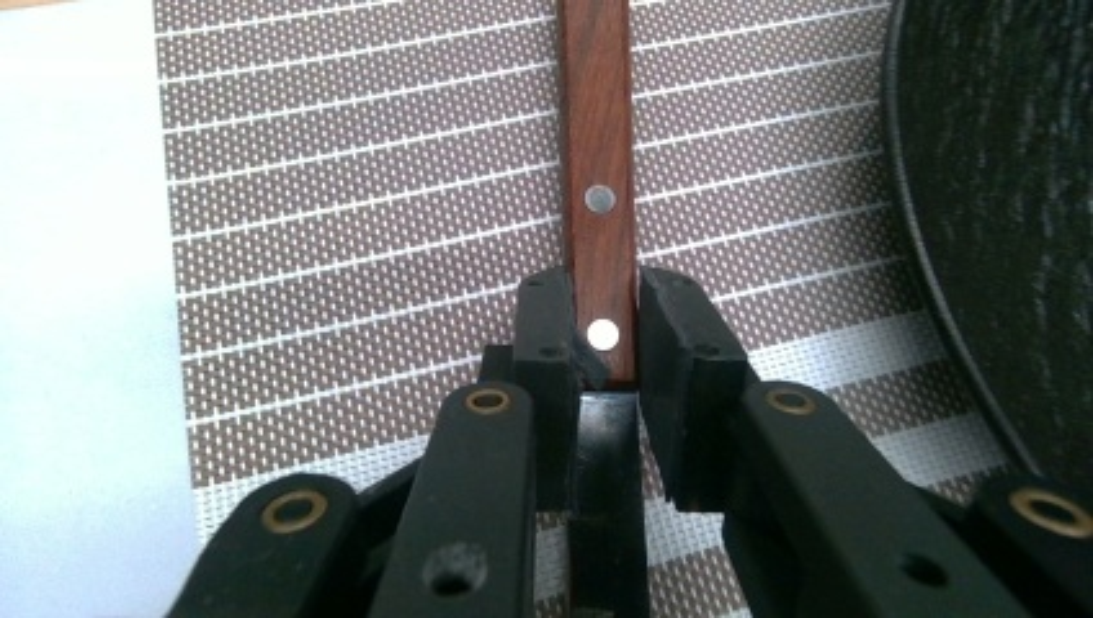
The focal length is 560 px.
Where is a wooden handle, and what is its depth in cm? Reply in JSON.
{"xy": [596, 124], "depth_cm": 10.0}
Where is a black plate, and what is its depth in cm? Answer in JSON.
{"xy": [988, 60], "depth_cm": 11.6}
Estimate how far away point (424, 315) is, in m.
0.11
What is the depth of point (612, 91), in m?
0.10
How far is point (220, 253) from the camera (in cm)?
11.3
